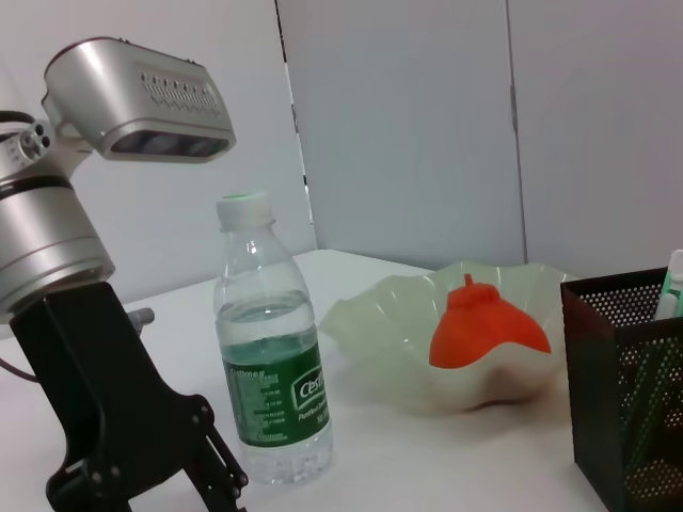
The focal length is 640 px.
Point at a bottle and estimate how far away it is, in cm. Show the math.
Location: (268, 353)
Endpoints: (243, 195), (291, 482)
Size in the image = √((291 - 243)² + (482 - 195)²) = 291 px
Actual size ≈ 17.6 cm
Depth = focal length × actual size / size in the image = 640 × 17.6 / 291 = 38.7 cm
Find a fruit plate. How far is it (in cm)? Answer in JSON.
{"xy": [363, 321], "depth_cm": 56.0}
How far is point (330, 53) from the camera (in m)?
0.869
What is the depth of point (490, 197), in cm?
71.9
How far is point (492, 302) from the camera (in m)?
0.465
